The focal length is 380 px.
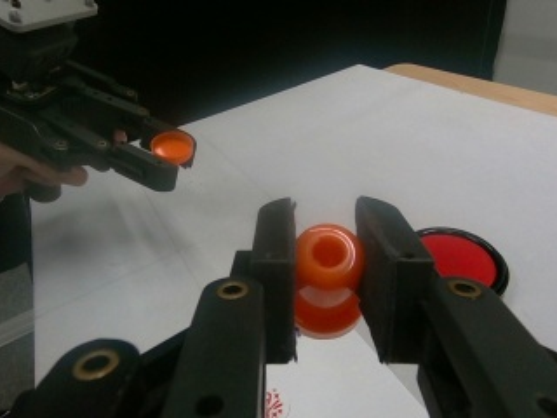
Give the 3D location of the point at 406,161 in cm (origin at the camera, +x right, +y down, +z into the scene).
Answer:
(12.2, -4.6, 35.6)

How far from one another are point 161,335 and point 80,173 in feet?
0.403

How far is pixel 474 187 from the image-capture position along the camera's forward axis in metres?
0.308

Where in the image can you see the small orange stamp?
[328, 277]

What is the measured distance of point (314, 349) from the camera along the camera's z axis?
8.44 inches

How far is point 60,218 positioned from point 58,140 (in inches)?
6.87

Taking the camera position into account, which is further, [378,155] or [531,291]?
[378,155]

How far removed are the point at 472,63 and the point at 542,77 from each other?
495mm

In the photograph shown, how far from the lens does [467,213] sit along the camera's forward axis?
0.284m

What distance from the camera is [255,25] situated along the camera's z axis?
69.9 centimetres

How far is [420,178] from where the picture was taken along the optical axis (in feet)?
1.081

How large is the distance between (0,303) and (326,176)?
4.657 feet

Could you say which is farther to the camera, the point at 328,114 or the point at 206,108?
the point at 206,108

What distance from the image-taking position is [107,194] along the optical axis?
15.52 inches

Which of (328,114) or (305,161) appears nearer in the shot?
(305,161)

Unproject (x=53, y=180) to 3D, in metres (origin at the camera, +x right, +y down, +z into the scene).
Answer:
(-0.160, -0.020, 0.273)

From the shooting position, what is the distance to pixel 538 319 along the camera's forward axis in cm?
20.4

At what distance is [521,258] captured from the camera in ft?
0.786
